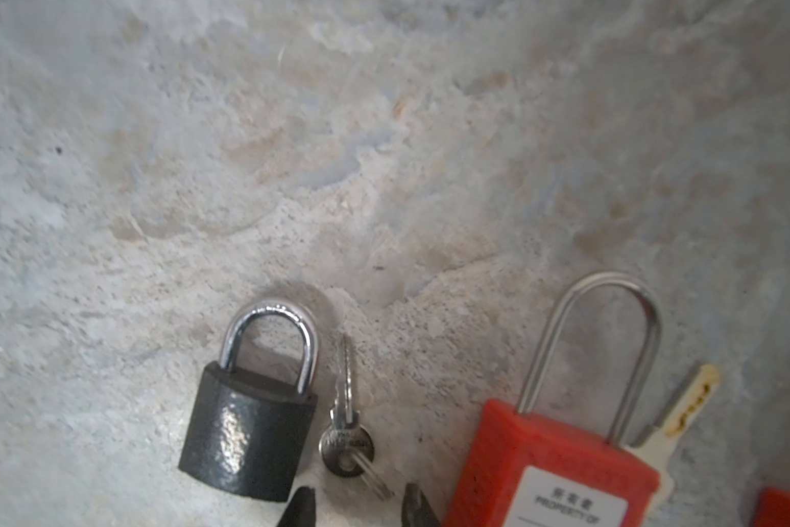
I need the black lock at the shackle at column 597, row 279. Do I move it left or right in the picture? right
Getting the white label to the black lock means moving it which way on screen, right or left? left
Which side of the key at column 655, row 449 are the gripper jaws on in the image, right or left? left
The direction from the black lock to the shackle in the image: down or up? up
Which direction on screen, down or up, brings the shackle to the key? down
